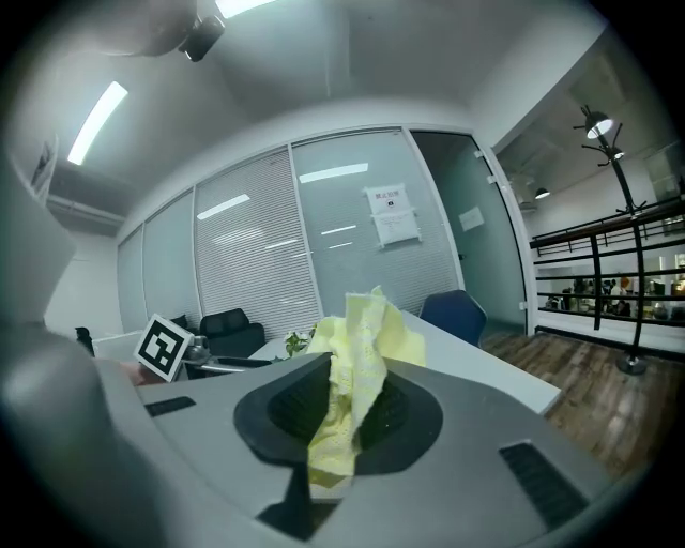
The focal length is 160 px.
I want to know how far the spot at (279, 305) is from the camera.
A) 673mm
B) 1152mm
B

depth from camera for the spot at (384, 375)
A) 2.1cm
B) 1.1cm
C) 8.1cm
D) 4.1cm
C

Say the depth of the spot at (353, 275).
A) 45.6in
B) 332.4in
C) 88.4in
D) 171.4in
A

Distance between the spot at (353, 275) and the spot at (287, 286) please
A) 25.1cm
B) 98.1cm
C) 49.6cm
C

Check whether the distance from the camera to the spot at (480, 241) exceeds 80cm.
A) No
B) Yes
B

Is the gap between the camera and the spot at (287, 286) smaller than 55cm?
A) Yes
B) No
B

